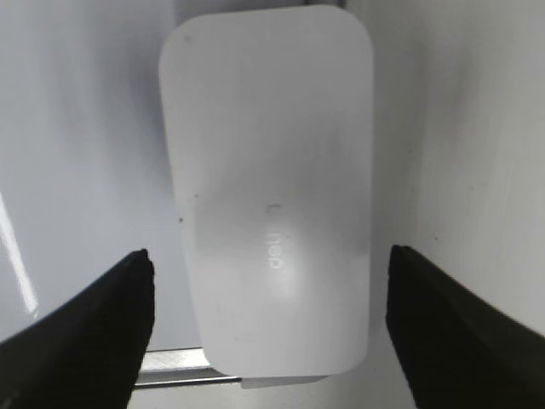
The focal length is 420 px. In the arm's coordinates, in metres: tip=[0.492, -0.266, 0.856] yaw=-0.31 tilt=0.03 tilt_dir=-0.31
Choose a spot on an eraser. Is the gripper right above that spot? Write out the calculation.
Eraser: pixel (268, 170)
Going straight down, the gripper lands at: (267, 241)
Gap right in the image: about 0.001 m
Gap up in the image: about 0.024 m
Image right, in the arm's axes = (cos(yaw), sin(yaw)) = (cos(-0.31), sin(-0.31)) = (0.952, -0.305)
Image up, in the arm's axes = (-sin(yaw), cos(yaw)) = (0.305, 0.952)
Move = gap right * image right + gap up * image up = 0.001 * (0.952, -0.305) + 0.024 * (0.305, 0.952) = (0.008, 0.023) m
Goal = tip + move = (0.492, -0.266) + (0.008, 0.023) = (0.500, -0.243) m
Length of the move = sqrt(0.008^2 + 0.023^2) = 0.024 m
Lined up (within 0.02 m)? 0.024 >= 0.02, so no
